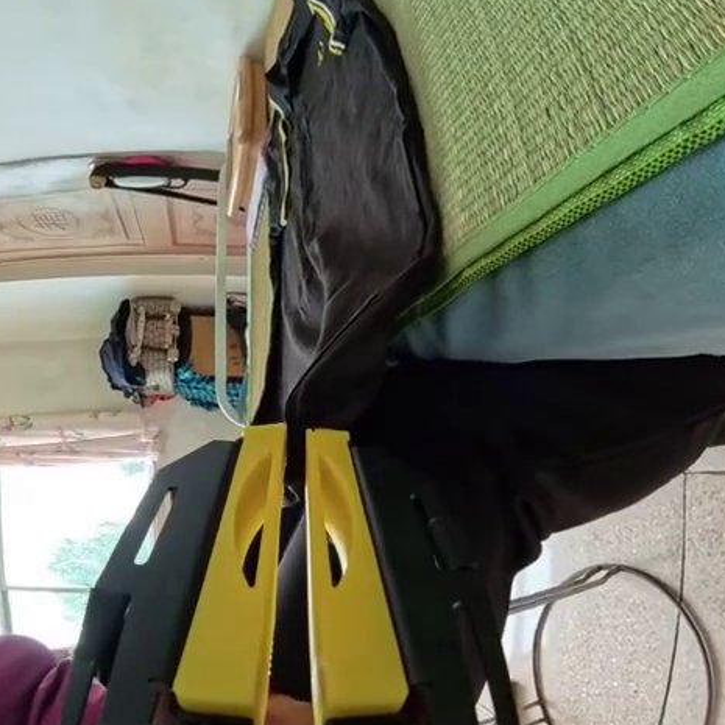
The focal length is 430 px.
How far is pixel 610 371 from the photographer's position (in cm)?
29.1

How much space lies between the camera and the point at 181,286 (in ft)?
7.83

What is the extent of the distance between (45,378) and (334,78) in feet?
10.49

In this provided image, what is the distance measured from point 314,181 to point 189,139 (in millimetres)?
1115

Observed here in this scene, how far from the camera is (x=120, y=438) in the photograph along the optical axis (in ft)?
9.13

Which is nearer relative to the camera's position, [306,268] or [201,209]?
[306,268]

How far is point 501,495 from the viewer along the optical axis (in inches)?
10.44

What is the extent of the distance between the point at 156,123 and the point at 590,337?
5.033ft

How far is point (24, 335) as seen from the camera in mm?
2584

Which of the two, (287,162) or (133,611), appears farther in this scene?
(287,162)

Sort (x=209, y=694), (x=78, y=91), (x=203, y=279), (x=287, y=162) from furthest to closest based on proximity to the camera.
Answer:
(x=203, y=279) > (x=78, y=91) > (x=287, y=162) > (x=209, y=694)

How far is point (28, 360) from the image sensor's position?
8.643 feet

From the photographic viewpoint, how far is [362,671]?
0.185ft

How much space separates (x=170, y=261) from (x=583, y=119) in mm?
2433

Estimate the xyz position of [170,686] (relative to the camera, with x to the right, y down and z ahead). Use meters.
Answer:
(-0.028, 0.048, 0.049)

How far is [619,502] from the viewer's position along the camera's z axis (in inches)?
12.32

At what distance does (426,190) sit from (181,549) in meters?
0.24

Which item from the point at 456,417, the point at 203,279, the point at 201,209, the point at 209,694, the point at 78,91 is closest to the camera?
the point at 209,694

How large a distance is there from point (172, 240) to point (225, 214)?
961 millimetres

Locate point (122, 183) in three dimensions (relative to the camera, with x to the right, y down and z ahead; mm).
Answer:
(-867, -712, 1425)

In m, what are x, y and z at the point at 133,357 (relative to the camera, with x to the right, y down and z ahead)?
(-1.297, -0.060, 2.261)

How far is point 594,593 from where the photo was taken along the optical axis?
0.69 metres

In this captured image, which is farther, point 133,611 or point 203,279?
point 203,279
